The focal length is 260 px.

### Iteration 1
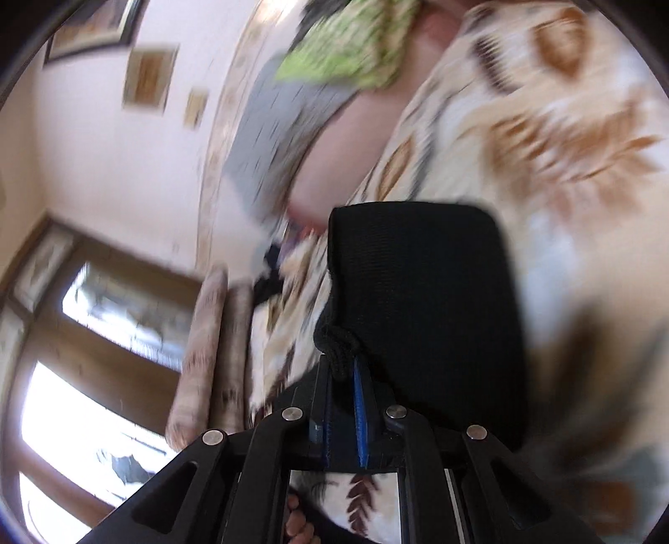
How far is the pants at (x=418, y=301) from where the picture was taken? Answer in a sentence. That's 128 mm.

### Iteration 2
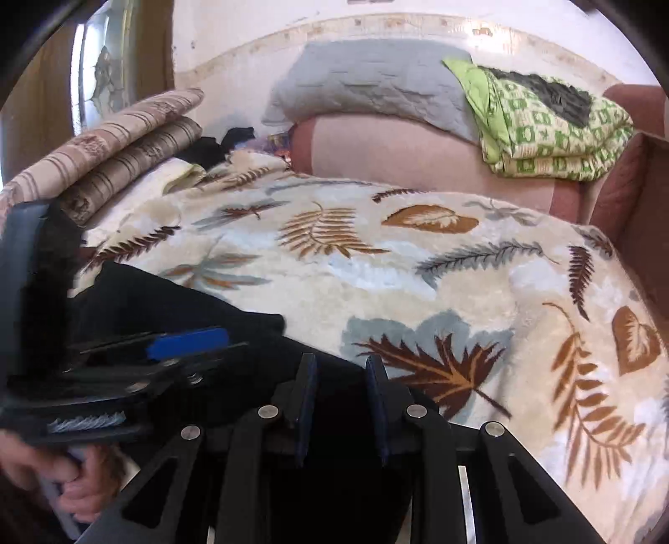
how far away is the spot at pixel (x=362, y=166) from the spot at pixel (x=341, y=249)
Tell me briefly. ~400 mm

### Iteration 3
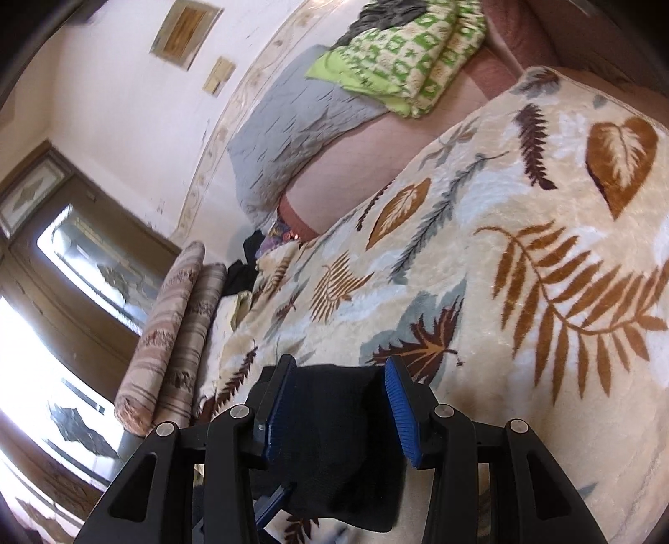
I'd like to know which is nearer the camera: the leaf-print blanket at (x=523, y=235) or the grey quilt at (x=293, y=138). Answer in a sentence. That's the leaf-print blanket.
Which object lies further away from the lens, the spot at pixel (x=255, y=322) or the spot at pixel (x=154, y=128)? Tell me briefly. Looks like the spot at pixel (x=154, y=128).
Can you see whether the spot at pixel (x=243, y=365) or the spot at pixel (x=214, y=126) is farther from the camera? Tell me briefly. Looks like the spot at pixel (x=214, y=126).
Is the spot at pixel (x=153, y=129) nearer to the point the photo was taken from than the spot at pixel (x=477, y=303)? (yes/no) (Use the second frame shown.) no
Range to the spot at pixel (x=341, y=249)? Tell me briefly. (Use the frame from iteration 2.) Roughly 300 mm from the viewpoint.
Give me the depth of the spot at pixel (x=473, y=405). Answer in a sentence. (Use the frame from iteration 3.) I'd say 144 mm.
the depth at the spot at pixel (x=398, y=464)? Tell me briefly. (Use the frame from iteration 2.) Looks like 66 mm.
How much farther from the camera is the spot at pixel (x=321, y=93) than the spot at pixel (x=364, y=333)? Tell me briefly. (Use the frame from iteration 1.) Around 367 mm, I think.
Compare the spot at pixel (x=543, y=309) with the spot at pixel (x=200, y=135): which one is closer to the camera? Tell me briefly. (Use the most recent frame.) The spot at pixel (x=543, y=309).
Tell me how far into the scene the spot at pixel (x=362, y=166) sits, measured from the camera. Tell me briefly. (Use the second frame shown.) Close to 589 mm.
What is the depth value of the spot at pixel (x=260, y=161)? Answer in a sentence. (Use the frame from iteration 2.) The depth is 642 mm.
